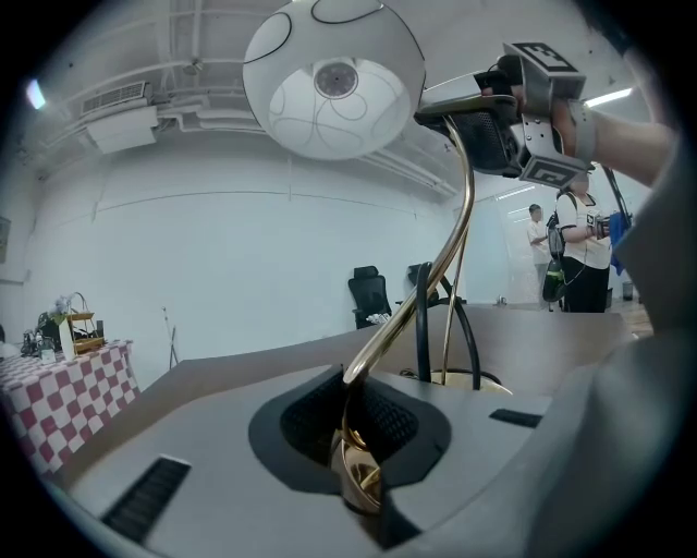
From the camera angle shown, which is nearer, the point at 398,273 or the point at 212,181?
the point at 212,181

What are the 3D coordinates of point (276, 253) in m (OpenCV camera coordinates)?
(-0.772, -0.274, 1.667)

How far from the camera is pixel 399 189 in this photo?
2792 millimetres

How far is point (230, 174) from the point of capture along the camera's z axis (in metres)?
1.438

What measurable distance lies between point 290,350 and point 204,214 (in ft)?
5.773

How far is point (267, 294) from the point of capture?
1.587 metres

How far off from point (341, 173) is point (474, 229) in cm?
302.6

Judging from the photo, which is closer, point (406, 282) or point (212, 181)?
point (212, 181)

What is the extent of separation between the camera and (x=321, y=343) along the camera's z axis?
1.794 feet

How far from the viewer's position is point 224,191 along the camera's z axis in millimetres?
1411

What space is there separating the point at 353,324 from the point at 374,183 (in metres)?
2.232

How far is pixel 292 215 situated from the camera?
1782 millimetres

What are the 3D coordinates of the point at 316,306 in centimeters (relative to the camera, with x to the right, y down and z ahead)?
(-36.2, 32.0, 183.7)

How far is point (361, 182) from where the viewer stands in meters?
2.345

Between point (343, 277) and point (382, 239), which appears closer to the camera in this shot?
point (343, 277)

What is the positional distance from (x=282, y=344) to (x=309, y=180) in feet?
6.643

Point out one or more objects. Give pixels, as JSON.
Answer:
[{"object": "shade", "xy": [333, 82]}, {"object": "person", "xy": [577, 245]}]

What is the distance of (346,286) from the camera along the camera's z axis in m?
2.057
